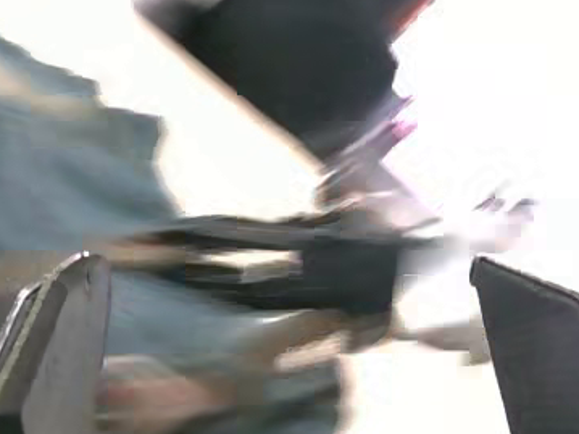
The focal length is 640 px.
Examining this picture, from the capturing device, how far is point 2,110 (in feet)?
1.19

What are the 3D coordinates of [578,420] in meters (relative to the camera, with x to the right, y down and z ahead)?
(0.033, 0.024, 0.074)

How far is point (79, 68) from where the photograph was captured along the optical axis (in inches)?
21.80

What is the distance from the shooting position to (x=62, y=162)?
39.6 cm

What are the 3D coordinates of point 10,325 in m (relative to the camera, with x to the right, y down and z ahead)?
(-0.031, 0.012, 0.067)

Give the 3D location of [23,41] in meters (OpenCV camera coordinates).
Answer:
(-0.200, -0.132, 0.471)

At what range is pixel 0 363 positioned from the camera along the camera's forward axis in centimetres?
6.2

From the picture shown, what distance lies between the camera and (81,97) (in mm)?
491

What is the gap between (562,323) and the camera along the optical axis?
0.08 metres

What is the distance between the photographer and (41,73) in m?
0.46

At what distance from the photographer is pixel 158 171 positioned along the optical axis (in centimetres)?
52.4

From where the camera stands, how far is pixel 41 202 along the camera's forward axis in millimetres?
340
